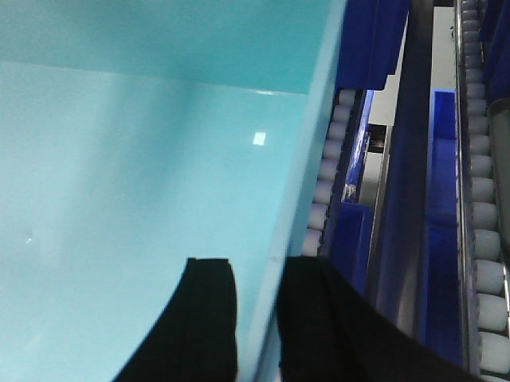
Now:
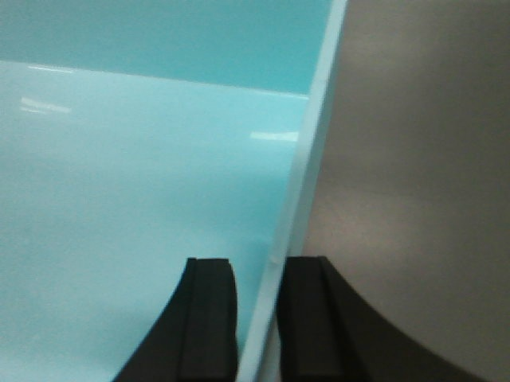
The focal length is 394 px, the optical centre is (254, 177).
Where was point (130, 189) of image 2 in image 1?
[130, 189]
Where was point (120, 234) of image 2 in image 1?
[120, 235]
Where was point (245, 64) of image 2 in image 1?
[244, 65]
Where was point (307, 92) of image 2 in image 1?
[307, 93]
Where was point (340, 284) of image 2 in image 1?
on the gripper
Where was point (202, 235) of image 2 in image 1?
[202, 236]
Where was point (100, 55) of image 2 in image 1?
[100, 57]
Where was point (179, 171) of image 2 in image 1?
[179, 172]
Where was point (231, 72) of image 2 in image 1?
[230, 73]
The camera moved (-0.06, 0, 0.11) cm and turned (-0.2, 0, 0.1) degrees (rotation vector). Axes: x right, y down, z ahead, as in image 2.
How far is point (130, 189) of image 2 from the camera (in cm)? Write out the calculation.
Match in image 1: (130, 189)
Lens distortion: small
Corrected for the turn = (130, 189) rotated by (0.2, 0, -0.1) degrees = (130, 188)
Parallax in y = 188 − 189 = -1 px, too small to triangulate
Depth by eye ≈ 21.2 cm
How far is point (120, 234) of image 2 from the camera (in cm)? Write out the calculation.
Match in image 1: (120, 235)
Lens distortion: small
Corrected for the turn = (120, 235) rotated by (0.2, 0, -0.1) degrees = (120, 234)
Parallax in x = 120 − 120 = 0 px, too small to triangulate
Depth by eye ≈ 20.9 cm
